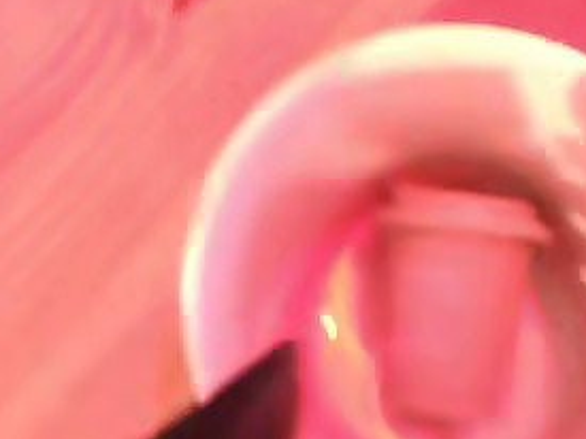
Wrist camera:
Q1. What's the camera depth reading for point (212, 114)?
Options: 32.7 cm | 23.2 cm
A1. 23.2 cm

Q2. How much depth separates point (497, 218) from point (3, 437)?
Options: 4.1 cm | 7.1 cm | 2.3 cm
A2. 4.1 cm

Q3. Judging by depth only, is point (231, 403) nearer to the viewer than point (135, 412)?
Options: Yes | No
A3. Yes

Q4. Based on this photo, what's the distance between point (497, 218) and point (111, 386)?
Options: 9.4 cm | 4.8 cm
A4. 9.4 cm

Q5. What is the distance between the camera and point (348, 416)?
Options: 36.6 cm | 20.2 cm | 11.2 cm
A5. 20.2 cm

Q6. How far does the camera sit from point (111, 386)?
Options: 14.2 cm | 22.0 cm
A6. 22.0 cm

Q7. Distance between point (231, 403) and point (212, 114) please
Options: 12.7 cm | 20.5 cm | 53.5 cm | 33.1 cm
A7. 12.7 cm

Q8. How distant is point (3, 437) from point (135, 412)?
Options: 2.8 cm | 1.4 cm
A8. 2.8 cm

